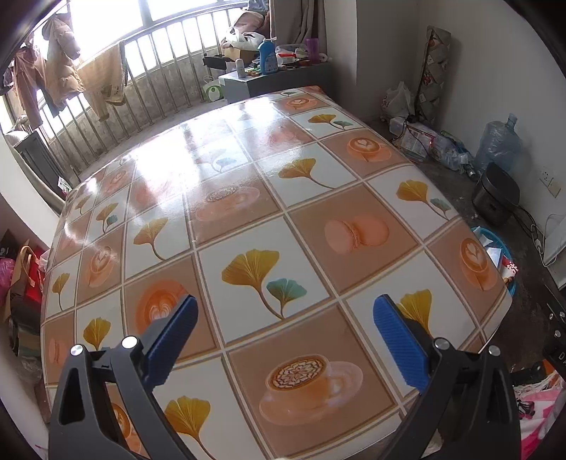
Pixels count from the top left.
1. Find the depth of the surface at (x=386, y=391). Answer in cm.
11.6 cm
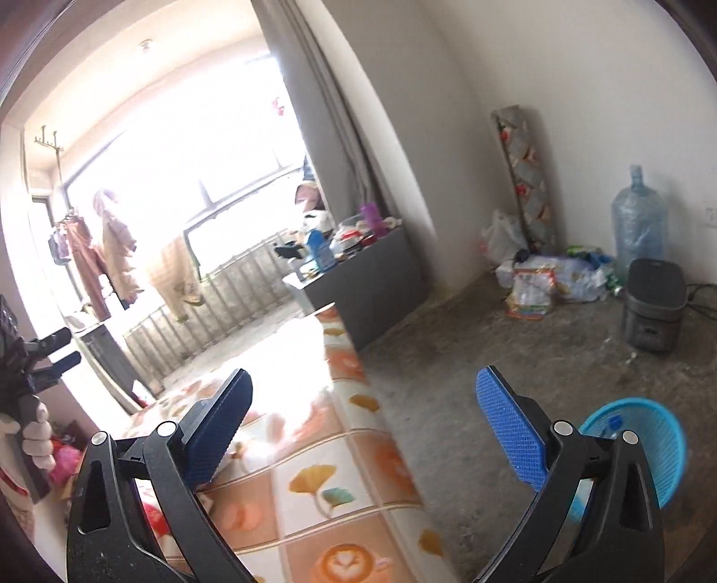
2. Find the depth of the surface at (x=557, y=309). Answer in cm.
90.2 cm
